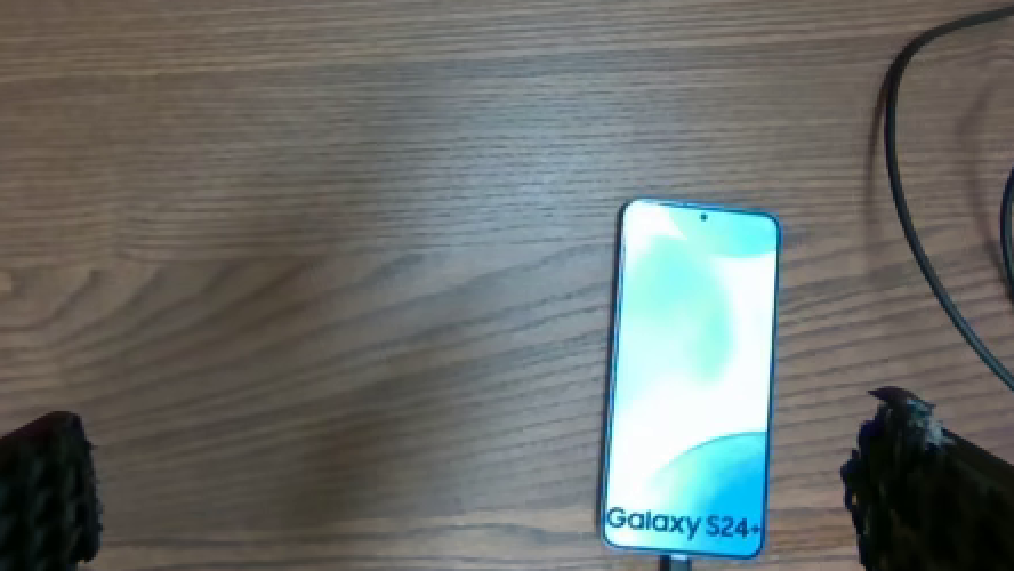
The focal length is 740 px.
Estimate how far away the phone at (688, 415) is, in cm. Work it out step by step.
Physical span: about 15.7 cm
Endpoints: (680, 552), (702, 206)
Apparent span = sqrt((702 - 680)^2 + (552 - 206)^2) = 347 px
Depth = focal length * physical span / apparent span = 740 * 15.7 / 347 = 33.5 cm
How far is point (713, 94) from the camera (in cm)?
36.4
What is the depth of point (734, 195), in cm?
35.9
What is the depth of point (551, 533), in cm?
33.9
